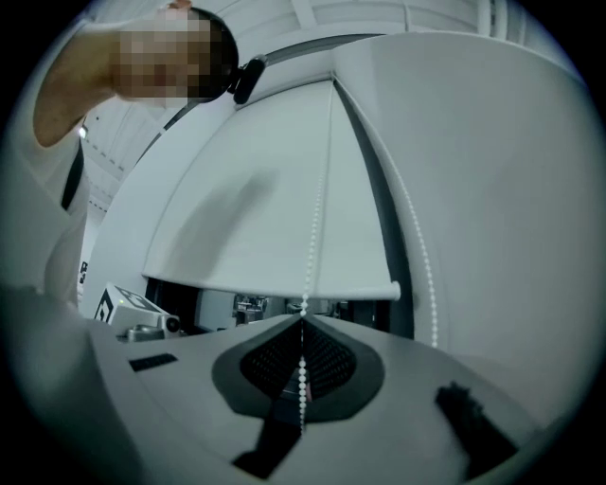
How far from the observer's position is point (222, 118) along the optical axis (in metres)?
0.682

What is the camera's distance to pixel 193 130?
1.681 ft

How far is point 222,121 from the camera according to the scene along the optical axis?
0.680 metres
